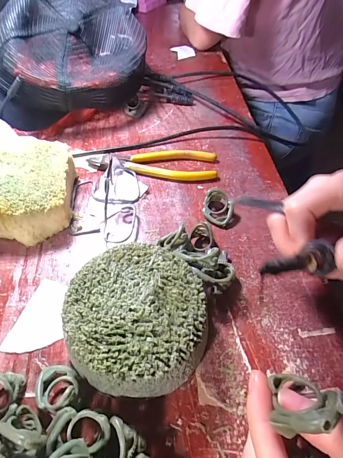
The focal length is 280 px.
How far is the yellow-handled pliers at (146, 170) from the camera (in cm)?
34.6
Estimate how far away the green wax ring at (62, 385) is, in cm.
19.7
